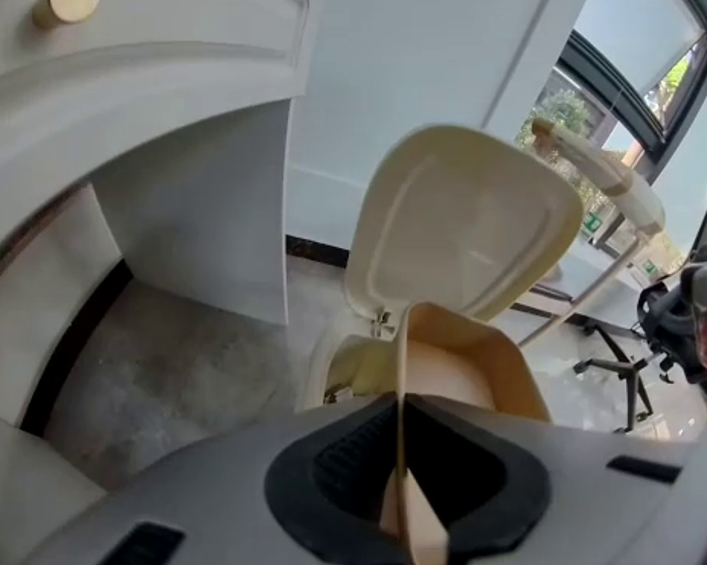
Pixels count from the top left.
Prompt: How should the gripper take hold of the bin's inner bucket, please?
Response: Pinch its rim gently, then lift straight up.

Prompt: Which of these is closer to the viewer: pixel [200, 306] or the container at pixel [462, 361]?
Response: container at pixel [462, 361]

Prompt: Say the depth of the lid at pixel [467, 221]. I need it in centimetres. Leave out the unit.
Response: 16.6

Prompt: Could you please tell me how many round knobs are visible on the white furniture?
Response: There is one round knob visible.

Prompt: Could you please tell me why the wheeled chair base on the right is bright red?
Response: It's actually black, not red.

